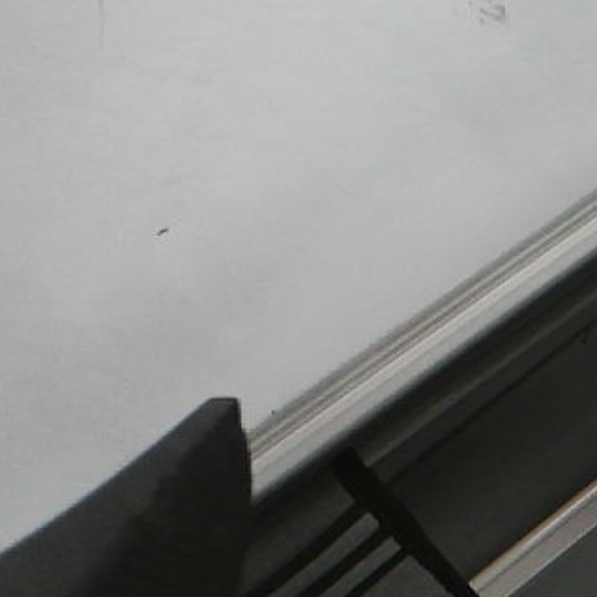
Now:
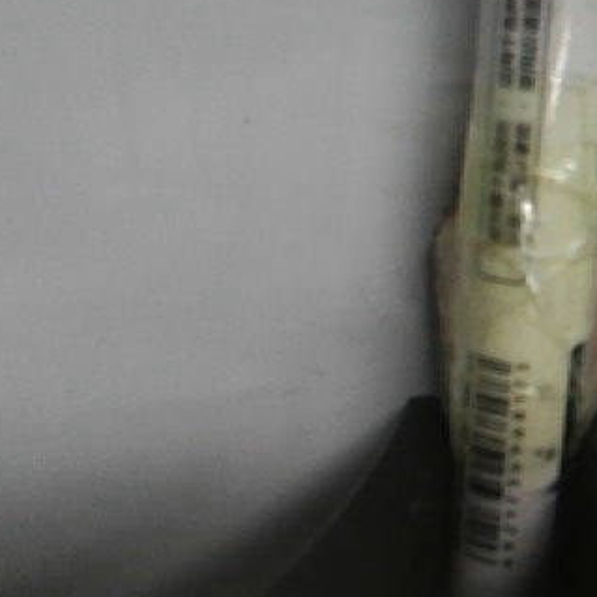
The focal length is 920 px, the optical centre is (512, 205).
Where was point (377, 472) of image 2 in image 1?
on the gripper
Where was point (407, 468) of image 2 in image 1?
on the gripper
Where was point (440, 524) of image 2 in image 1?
on the gripper
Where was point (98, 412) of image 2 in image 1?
out of view
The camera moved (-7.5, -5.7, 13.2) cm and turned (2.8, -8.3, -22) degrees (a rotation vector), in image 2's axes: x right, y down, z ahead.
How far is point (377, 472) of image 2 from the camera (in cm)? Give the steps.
In image 1: it moves with the camera, so can't triangulate
Estimated depth ≈ 9.4 cm
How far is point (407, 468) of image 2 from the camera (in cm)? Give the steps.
In image 1: it moves with the camera, so can't triangulate
Estimated depth ≈ 9.5 cm
